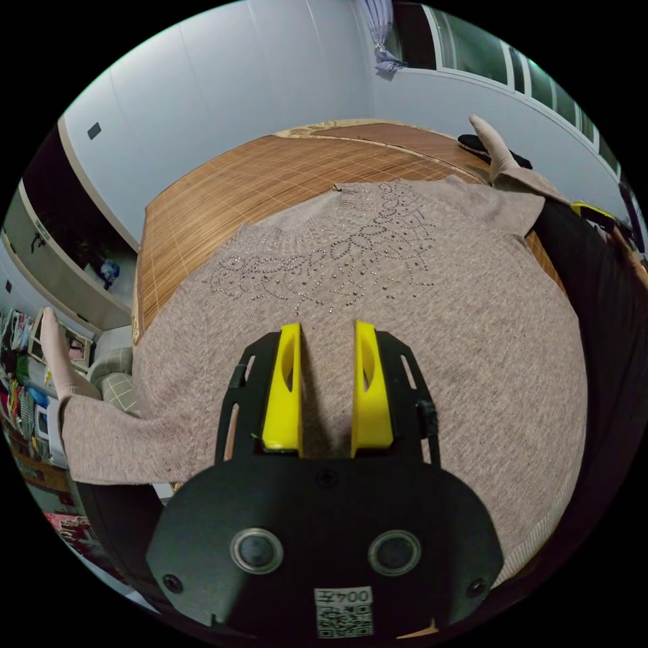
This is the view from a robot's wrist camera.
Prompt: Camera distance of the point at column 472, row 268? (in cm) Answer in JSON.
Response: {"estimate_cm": 22.9}

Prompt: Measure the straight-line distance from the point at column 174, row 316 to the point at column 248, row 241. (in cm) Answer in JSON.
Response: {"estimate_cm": 17.6}

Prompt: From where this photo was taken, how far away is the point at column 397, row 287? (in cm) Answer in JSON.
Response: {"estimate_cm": 22.9}

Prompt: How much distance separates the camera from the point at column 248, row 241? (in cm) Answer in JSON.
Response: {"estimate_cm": 29.5}

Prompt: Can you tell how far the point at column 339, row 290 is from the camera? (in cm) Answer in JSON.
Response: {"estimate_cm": 23.4}

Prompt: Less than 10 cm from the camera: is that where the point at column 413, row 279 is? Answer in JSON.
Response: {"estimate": false}

